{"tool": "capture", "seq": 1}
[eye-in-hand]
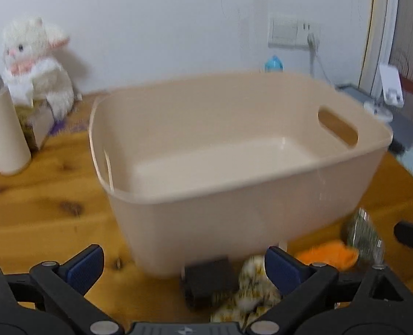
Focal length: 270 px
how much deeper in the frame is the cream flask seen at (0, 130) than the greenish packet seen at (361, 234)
by 6.2 cm
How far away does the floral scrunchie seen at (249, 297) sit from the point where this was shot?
The depth is 20.2 cm.
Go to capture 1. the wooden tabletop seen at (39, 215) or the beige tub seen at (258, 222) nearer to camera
The closer one is the beige tub.
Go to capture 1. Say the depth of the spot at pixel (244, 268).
22.8 cm, roughly.
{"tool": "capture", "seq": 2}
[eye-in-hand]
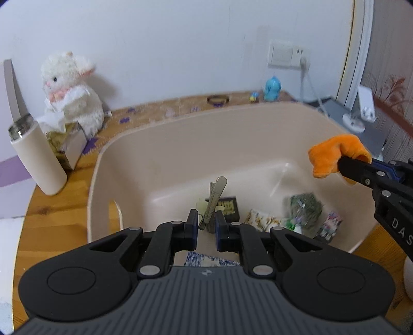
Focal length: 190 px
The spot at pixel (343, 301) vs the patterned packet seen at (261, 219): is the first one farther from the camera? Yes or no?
no
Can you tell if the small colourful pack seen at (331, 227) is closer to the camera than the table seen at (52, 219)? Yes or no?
yes
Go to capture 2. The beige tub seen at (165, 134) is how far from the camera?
22.1 cm.
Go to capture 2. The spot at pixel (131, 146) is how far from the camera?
Roughly 21.1 cm from the viewpoint.
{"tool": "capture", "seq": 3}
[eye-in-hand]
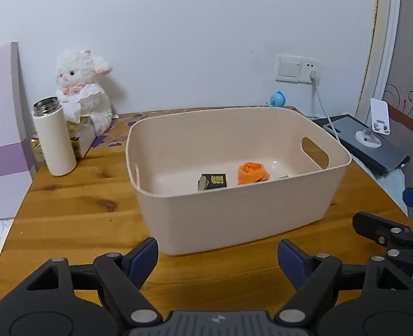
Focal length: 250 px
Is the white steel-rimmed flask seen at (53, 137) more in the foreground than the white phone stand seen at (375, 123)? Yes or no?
yes
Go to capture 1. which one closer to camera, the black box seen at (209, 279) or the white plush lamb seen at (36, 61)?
Should be the black box.
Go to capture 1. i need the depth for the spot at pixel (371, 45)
I'd estimate 73.6 cm.
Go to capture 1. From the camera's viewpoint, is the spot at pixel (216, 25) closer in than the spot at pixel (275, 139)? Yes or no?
no
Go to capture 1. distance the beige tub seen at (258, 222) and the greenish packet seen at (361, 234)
They're about 13.4 cm apart.
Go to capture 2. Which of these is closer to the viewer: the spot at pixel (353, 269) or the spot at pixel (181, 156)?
The spot at pixel (353, 269) is nearer.
